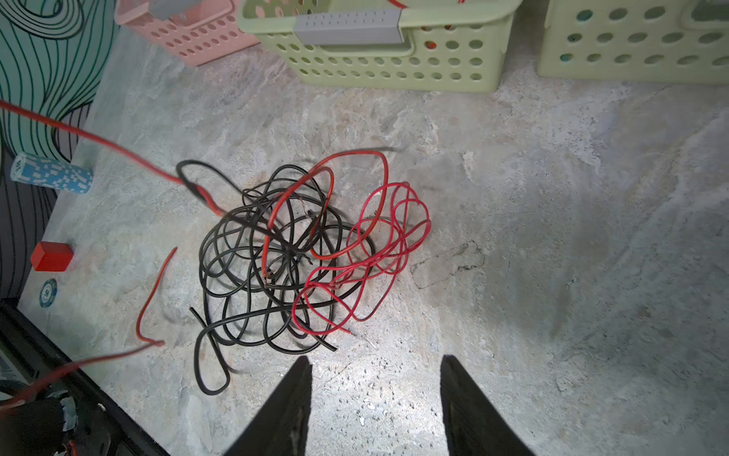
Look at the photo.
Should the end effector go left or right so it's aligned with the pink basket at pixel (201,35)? Left
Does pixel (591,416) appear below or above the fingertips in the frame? Below
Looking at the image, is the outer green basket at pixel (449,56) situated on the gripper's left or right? Right
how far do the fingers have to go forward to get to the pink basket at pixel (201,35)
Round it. 31 centimetres
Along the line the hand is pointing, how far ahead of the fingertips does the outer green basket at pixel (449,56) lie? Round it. 14 centimetres
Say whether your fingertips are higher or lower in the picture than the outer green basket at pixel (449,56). Lower
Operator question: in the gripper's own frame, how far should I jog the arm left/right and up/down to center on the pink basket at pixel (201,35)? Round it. 20 centimetres to the left / 14 centimetres up
